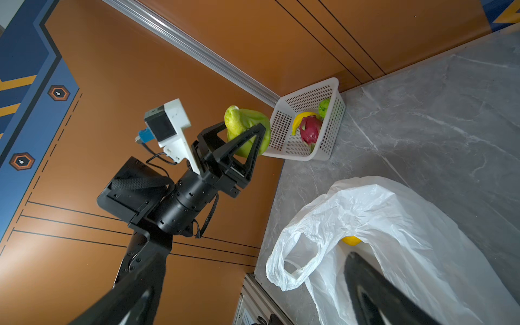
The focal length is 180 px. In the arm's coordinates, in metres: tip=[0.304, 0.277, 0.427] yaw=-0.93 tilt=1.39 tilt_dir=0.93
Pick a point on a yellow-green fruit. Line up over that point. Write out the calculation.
Yellow-green fruit: pixel (239, 126)
Where the gripper would land: (448, 301)
Error right in the picture ≈ -0.051 m
Error up in the picture ≈ 0.173 m
Picture right, in the arm's axes = (cos(yaw), sin(yaw)) = (cos(-0.93), sin(-0.93)) = (0.598, -0.802)
Picture up, in the arm's axes = (-sin(yaw), cos(yaw)) = (0.802, 0.598)
Move = error right · picture right + error up · picture up = -0.051 · (0.598, -0.802) + 0.173 · (0.802, 0.598) = (0.108, 0.144) m
Target = tip + move = (0.304, 0.277) + (0.108, 0.144) = (0.412, 0.421) m
Distance to move = √(0.108² + 0.144²) = 0.180 m
Lined up already (within 0.02 m)? 0.180 ≥ 0.02, so no
